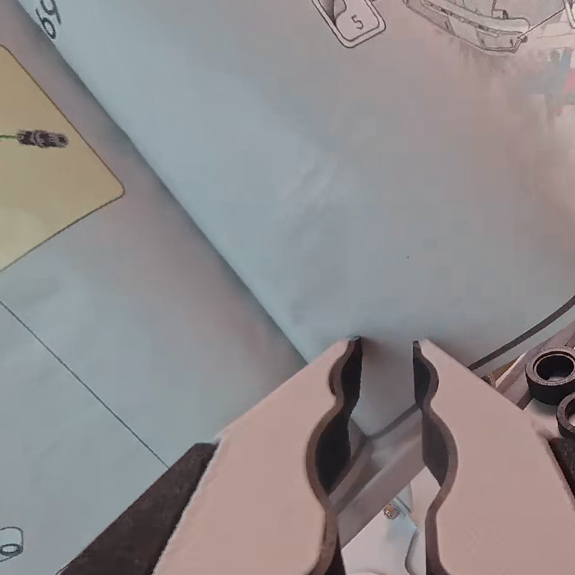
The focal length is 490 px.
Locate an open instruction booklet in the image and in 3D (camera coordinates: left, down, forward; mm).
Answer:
(207, 75), at (18, -53, 152)

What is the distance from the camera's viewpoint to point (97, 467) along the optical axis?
5.49 inches

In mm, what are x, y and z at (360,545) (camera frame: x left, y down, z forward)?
(-48, 174, 306)

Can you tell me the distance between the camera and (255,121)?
6.02 inches

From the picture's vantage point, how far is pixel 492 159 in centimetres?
16.3

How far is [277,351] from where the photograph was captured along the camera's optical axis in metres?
0.154

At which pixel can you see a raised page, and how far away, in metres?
[449,202], 0.159 metres

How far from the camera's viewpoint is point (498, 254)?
0.158 meters

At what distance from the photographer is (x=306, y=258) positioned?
0.496 ft

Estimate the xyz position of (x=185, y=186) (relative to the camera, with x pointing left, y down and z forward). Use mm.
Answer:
(25, -25, 153)

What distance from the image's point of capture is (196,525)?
0.077 m

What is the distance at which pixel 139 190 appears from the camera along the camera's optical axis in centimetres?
15.3
